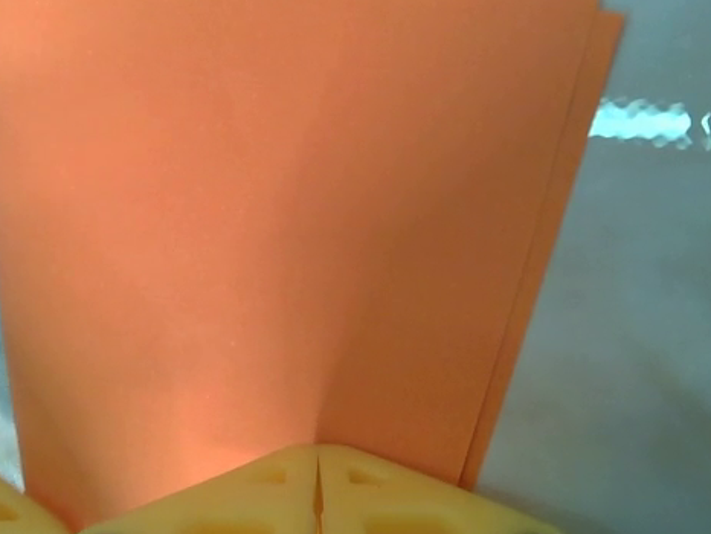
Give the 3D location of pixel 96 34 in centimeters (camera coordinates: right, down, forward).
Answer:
(-3.9, -3.5, 8.6)

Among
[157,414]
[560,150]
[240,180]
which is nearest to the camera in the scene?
[560,150]

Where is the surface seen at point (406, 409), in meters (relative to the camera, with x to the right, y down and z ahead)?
(0.007, 0.019, 0.081)

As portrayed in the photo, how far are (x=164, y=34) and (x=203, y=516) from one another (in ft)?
0.207

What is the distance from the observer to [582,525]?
73 mm

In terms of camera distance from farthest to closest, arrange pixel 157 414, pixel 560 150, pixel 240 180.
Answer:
pixel 157 414 → pixel 240 180 → pixel 560 150

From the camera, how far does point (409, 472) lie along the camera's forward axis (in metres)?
0.081

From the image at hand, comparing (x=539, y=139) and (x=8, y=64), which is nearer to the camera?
(x=539, y=139)

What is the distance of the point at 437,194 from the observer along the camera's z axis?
0.070 meters

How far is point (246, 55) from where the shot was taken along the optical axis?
7.5 cm

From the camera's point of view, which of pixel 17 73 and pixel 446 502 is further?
pixel 17 73

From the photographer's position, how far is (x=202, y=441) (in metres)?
0.103

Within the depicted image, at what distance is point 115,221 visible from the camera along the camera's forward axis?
0.097m

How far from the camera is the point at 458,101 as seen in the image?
65 mm

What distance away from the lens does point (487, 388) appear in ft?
0.244

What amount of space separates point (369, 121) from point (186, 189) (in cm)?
3.2

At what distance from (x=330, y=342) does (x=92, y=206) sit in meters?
0.048

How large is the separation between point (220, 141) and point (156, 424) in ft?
0.184

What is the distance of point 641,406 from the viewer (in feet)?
0.213

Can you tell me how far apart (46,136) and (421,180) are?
68 millimetres

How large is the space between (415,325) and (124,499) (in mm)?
80

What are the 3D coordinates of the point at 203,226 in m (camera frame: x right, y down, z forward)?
(-0.023, -0.006, 0.088)

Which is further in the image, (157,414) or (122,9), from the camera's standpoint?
(157,414)
